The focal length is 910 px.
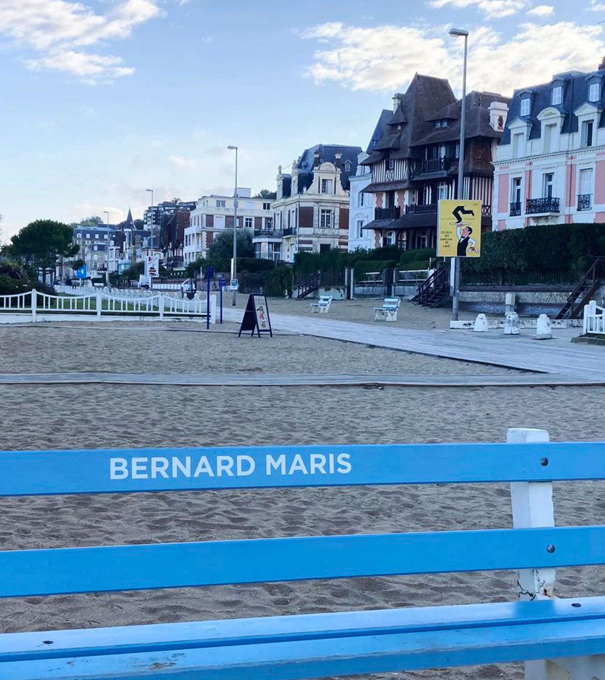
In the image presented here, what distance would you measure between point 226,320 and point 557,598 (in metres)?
34.7

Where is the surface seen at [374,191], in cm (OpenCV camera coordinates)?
(582, -1200, 7334)

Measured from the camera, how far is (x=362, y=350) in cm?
2132

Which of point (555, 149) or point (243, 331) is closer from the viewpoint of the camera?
point (243, 331)

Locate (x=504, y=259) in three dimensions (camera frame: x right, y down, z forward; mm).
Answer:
(9331, -3714, 41764)

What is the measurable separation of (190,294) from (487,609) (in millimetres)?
56906

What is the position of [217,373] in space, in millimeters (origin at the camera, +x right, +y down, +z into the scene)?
(-1447, 568, 15560)

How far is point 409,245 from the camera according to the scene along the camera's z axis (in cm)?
6863

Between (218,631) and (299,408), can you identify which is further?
(299,408)

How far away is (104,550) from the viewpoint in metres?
2.69

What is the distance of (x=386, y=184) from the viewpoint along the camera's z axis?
71.9m

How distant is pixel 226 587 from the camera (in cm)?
482

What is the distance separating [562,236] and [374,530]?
35.0 m

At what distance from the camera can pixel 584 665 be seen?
10.2 feet

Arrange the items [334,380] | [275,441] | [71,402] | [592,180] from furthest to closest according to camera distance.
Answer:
[592,180] → [334,380] → [71,402] → [275,441]

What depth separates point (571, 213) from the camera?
52.4 m

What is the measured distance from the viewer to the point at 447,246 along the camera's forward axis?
2978cm

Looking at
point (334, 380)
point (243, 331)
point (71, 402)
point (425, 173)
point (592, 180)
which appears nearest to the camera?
point (71, 402)

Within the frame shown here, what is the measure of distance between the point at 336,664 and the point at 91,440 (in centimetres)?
637

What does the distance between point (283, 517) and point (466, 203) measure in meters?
25.2

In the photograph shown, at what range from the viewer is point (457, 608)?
312 centimetres

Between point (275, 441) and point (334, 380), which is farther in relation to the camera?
point (334, 380)

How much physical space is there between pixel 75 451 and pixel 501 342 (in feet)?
76.2
